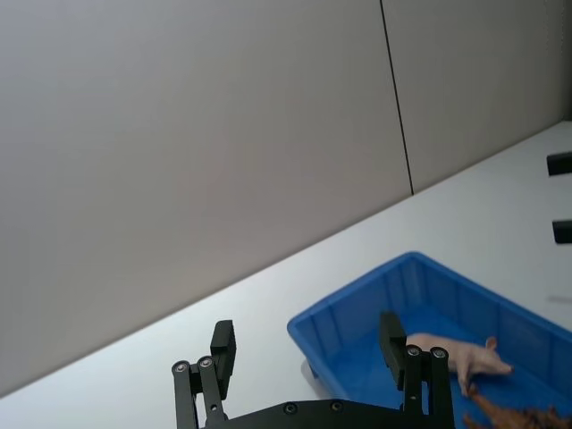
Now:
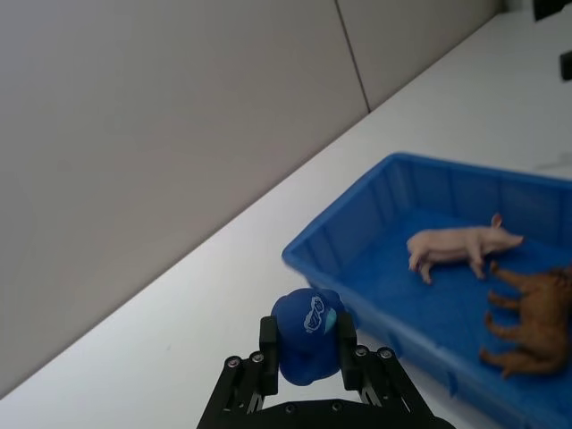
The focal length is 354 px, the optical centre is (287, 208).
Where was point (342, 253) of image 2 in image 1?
[344, 333]
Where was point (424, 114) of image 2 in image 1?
[462, 211]
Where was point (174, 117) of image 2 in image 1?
[231, 172]
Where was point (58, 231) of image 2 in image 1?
[115, 248]
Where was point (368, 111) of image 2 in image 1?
[411, 193]
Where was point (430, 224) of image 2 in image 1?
[433, 326]
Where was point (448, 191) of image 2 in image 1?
[454, 301]
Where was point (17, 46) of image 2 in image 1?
[124, 101]
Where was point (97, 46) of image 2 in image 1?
[183, 108]
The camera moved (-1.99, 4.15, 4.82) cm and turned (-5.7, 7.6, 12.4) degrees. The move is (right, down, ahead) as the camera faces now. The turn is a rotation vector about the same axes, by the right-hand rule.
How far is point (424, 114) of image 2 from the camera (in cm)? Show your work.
In image 1: (462, 211)
Lens distortion: small
With the camera's turn undone = (462, 211) rotated by (5.7, -7.6, -12.4) degrees = (401, 146)
Disparity in y = 146 − 114 = 32 px
Pixels from centre = 146 − 208 = -62 px
Depth = (focal length × move down − pixels from centre × move ahead) ÷ disparity = (354 × 4.15 − (-62) × 4.82) ÷ 32 = (1469.1 − (-298.84)) ÷ 32 = 1767.94 ÷ 32 = 55.2 cm
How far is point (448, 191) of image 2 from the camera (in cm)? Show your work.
In image 1: (454, 301)
Lens distortion: small
With the camera's turn undone = (454, 301) rotated by (5.7, -7.6, -12.4) degrees = (409, 230)
Disparity in x = 409 − 448 = -39 px
Pixels from centre = 409 − 287 = 122 px
Depth = (focal length × move right − pixels from centre × move ahead) ÷ disparity = (354 × (-1.99) − 122 × 4.82) ÷ (-39) = (-704.46 − 588.04) ÷ (-39) = -1292.5 ÷ (-39) = 33.1 cm
